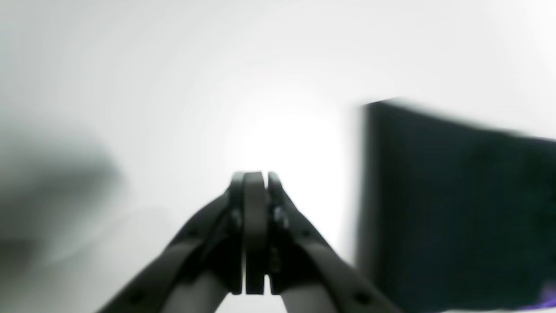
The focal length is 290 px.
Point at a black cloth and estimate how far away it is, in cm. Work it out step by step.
Pixel: (472, 225)
Edges: (468, 310), (478, 128)
Size in the image = √((478 - 468)² + (310 - 128)²) = 182 px
Physical size ≈ 17.4 cm
Depth = focal length · physical size / size in the image = 290 · 17.4 / 182 = 27.7 cm
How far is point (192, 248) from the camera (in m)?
0.077
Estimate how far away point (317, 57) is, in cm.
22.1
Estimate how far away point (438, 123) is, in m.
0.255
